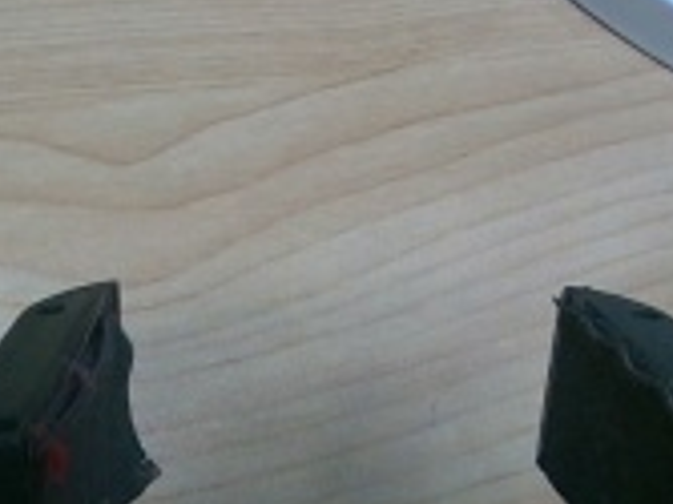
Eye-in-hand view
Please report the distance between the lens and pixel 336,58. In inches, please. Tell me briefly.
Pixel 336,58 is at a depth of 7.0 in.
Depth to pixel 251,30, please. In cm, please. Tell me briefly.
The camera sees pixel 251,30 at a depth of 17.8 cm.
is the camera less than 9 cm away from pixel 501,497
No.
